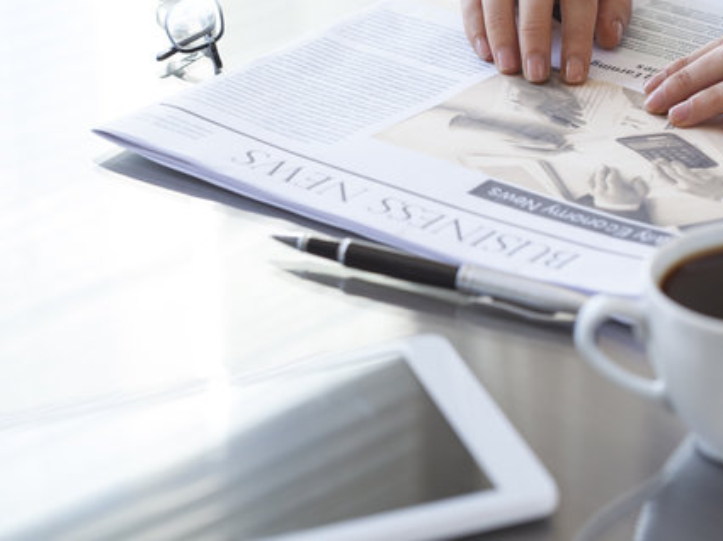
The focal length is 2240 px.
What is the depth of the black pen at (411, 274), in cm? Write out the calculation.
Opposite edges: (273, 235), (580, 306)
Real span across the line of sight ≈ 12.6 cm
Span in pixels = √((580 - 273)² + (306 - 235)²) = 315 px
Depth = focal length × real span / span in pixels = 2240 × 12.6 / 315 = 89.6 cm
